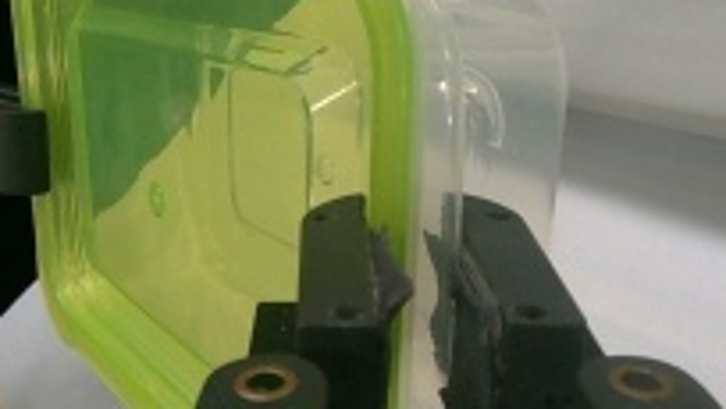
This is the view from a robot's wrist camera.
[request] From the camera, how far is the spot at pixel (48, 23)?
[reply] Roughly 23.2 centimeters
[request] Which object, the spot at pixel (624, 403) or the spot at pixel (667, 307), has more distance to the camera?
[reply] The spot at pixel (667, 307)
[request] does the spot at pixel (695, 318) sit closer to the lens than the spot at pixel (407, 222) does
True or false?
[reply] False
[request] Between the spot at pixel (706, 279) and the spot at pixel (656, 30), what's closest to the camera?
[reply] The spot at pixel (706, 279)
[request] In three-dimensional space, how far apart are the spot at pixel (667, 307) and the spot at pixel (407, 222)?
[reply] Roughly 21.2 centimeters
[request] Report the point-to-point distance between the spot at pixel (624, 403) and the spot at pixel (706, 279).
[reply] Roughly 23.2 centimeters
